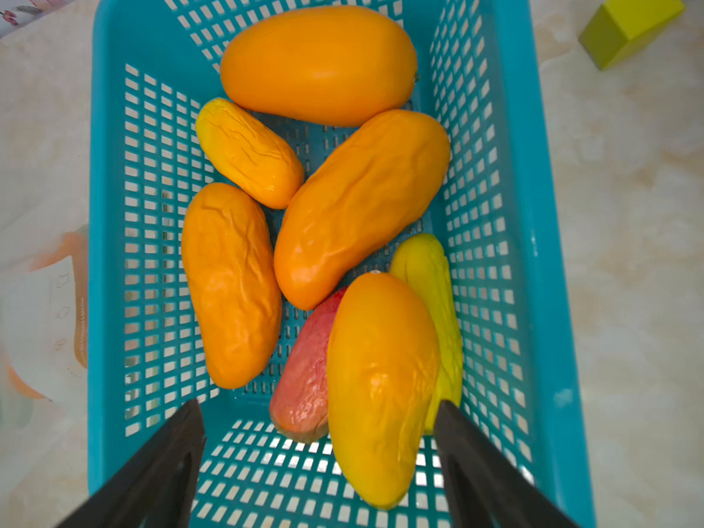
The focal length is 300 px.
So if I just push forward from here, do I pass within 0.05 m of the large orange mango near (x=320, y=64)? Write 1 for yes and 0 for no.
0

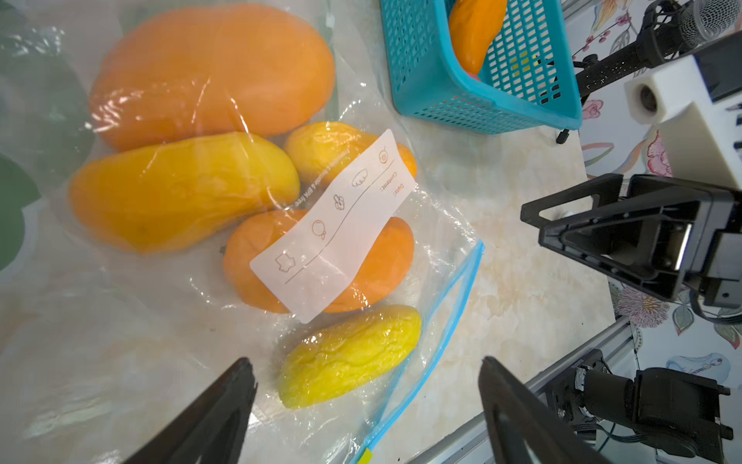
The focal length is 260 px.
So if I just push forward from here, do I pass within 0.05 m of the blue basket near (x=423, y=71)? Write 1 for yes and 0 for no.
0

